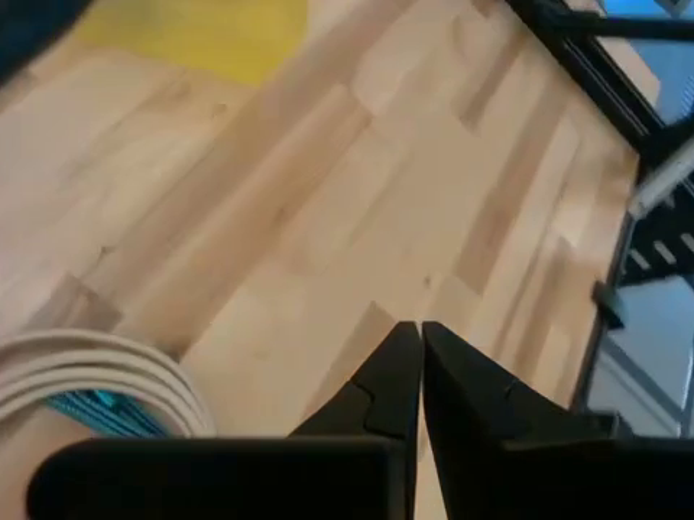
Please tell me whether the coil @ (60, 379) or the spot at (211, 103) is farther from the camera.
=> spot at (211, 103)
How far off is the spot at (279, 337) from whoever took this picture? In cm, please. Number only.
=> 33
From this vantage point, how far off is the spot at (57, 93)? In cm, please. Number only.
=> 31
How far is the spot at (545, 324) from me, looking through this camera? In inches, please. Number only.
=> 18
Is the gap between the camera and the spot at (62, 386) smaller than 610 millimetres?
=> Yep.
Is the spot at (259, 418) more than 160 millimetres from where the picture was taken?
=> Yep.
